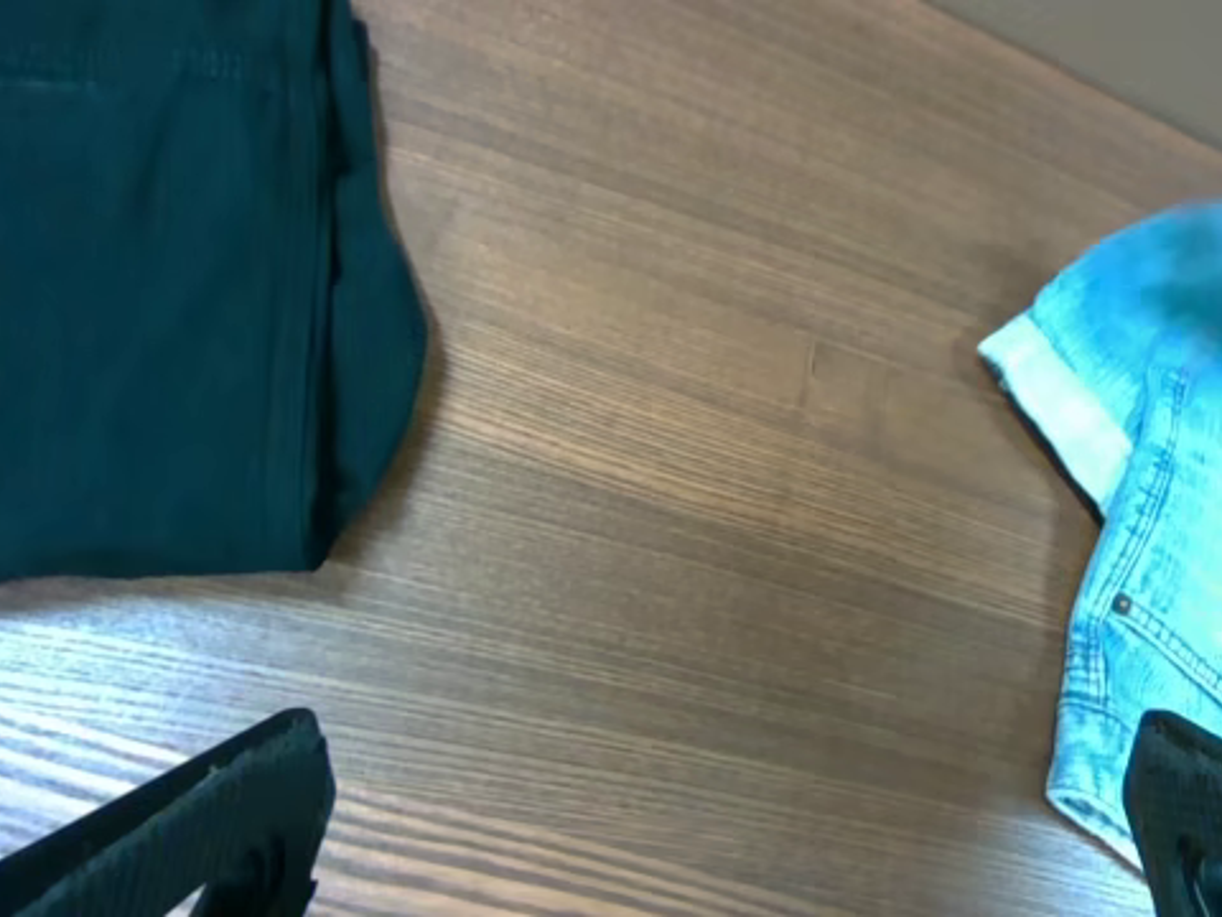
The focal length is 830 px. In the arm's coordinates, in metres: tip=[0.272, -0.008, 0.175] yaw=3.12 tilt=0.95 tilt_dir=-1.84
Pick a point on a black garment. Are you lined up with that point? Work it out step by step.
Black garment: pixel (169, 314)
Spot straight below the gripper: (530, 816)
Gap right in the image ≈ -0.126 m
Gap up in the image ≈ 0.130 m
Image right, in the arm's axes = (cos(yaw), sin(yaw)) = (cos(3.12), sin(3.12)) = (-1.000, 0.022)
Image up, in the arm's axes = (-sin(yaw), cos(yaw)) = (-0.022, -1.000)
Move = gap right * image right + gap up * image up = -0.126 * (-1.000, 0.022) + 0.130 * (-0.022, -1.000) = (0.123, -0.133) m
Target = tip + move = (0.272, -0.008) + (0.123, -0.133) = (0.395, -0.141) m
Distance to move = sqrt(0.123^2 + (-0.133)^2) = 0.181 m
Lined up (within 0.02 m)? 0.181 >= 0.02, so no
